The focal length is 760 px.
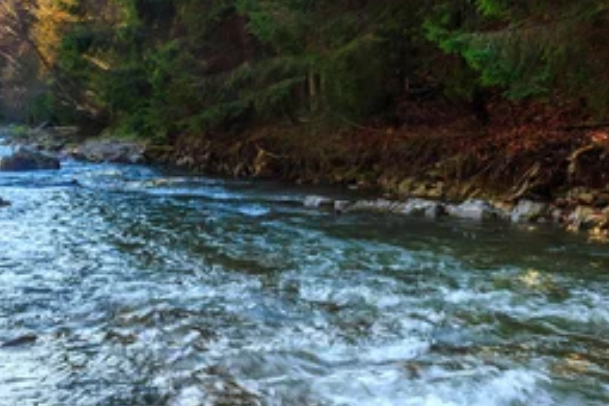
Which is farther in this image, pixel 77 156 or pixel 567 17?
pixel 77 156

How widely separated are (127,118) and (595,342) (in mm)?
22357

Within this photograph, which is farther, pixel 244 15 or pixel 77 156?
pixel 77 156

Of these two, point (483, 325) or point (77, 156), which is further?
point (77, 156)

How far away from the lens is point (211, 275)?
8.99m

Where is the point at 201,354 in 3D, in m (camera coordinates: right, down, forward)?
(-0.78, 1.17, 6.06)

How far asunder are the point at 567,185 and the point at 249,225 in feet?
19.4

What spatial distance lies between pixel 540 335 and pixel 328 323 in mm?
1882

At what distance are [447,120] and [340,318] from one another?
11.6 m

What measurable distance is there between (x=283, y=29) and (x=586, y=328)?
12.9 meters

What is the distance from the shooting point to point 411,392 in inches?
204

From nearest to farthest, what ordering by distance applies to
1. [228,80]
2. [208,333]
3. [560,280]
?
[208,333], [560,280], [228,80]

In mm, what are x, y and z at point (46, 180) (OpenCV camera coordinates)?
(-6799, -625, 20936)

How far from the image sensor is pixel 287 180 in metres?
20.7

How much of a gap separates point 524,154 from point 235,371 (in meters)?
10.4

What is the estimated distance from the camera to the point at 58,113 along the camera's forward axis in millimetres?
35651

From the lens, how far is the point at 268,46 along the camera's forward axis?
2160 cm

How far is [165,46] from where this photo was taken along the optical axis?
22051mm

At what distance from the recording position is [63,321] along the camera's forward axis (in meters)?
7.09

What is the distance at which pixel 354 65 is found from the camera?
56.0ft

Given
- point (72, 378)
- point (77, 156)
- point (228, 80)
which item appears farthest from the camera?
point (77, 156)

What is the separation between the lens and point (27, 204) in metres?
16.0

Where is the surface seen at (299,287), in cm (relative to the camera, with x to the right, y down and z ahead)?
(-4, 91, 835)
